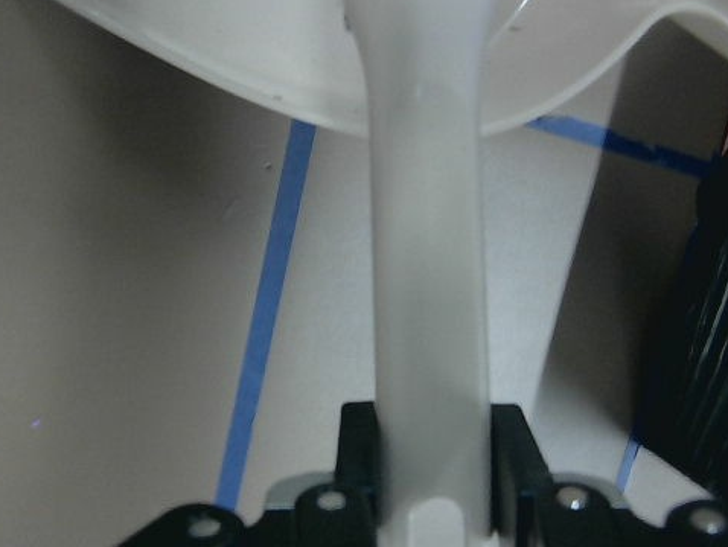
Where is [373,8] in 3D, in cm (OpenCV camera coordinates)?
(0.2, -4.8, 12.9)

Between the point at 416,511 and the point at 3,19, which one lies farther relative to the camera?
the point at 3,19

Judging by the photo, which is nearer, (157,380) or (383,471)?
(383,471)

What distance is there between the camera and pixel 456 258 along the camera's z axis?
128 mm

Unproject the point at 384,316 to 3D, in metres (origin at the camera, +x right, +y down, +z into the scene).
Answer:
(0.004, 0.008, 0.130)

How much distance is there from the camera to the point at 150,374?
0.260 metres

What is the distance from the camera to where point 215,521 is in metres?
0.108

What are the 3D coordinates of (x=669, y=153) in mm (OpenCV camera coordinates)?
(151, -60, 350)

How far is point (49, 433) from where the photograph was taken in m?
0.249

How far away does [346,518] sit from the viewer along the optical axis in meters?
0.106

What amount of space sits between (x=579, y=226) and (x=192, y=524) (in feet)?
0.877

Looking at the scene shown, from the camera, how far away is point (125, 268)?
24.7 cm

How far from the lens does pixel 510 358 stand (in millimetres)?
336

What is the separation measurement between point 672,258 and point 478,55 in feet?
0.903

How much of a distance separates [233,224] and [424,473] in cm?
15.3

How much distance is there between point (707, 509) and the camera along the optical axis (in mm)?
108

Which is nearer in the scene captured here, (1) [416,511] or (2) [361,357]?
(1) [416,511]

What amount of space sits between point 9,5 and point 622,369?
1.041 feet

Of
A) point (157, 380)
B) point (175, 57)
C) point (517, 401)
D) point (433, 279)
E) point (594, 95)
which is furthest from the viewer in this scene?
point (517, 401)

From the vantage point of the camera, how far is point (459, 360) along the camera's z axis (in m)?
0.129

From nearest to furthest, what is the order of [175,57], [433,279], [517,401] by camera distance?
[433,279] < [175,57] < [517,401]

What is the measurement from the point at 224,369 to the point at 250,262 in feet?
0.139

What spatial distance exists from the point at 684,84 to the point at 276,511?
314mm
